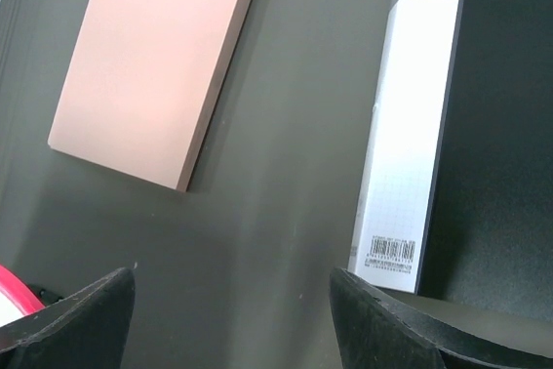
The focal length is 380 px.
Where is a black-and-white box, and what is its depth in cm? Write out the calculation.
Location: (407, 134)
Edges: (370, 130), (438, 140)
Span in the image = √((438 - 370)² + (140 - 130)²) = 69 px
Physical span ≈ 4.2 cm
Depth = focal length × physical span / span in the image = 380 × 4.2 / 69 = 23.1 cm
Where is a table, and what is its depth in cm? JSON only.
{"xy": [233, 272], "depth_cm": 30.9}
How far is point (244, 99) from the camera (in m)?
0.32
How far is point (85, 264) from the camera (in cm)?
40.0
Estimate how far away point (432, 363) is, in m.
0.07
